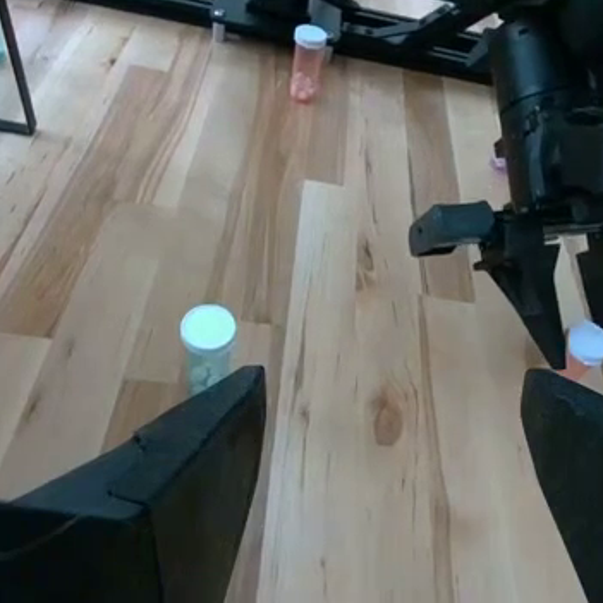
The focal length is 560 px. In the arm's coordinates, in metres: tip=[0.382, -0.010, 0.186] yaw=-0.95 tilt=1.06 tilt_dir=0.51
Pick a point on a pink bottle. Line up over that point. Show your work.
Pink bottle: at (310, 36)
Spot straight below the gripper: below the image
Gap right in the image ≈ -0.025 m
Gap up in the image ≈ 0.411 m
Image right, in the arm's axes = (cos(yaw), sin(yaw)) = (cos(-0.95), sin(-0.95)) = (0.582, -0.813)
Image up, in the arm's axes = (-sin(yaw), cos(yaw)) = (0.813, 0.582)
Move = gap right * image right + gap up * image up = -0.025 * (0.582, -0.813) + 0.411 * (0.813, 0.582) = (0.320, 0.260) m
Target = tip + move = (0.382, -0.010) + (0.320, 0.260) = (0.702, 0.250) m
Length of the move = sqrt(0.320^2 + 0.260^2) = 0.412 m
Lined up already (within 0.02 m)? 0.412 >= 0.02, so no
